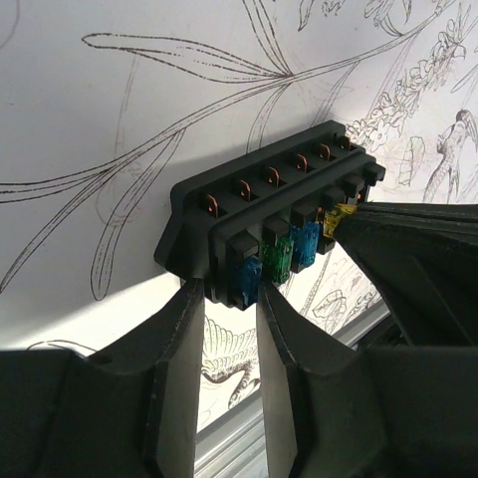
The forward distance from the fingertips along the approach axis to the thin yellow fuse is 2.6 cm.
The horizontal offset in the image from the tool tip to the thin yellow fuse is 4.6 cm right.
